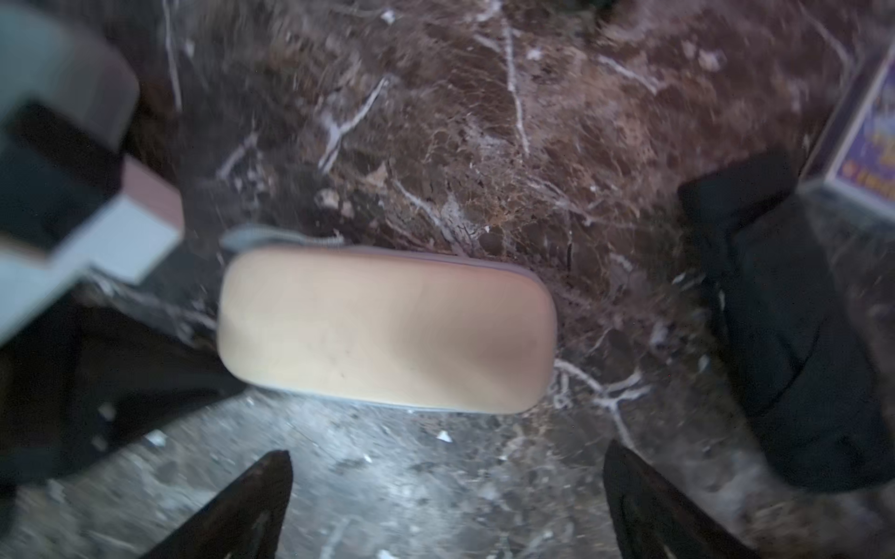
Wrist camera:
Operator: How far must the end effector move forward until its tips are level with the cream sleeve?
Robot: 6.8 cm.
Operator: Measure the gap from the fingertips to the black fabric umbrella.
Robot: 17.6 cm.
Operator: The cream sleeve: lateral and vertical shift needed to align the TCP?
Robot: 3.3 cm to the left and 0.1 cm up.
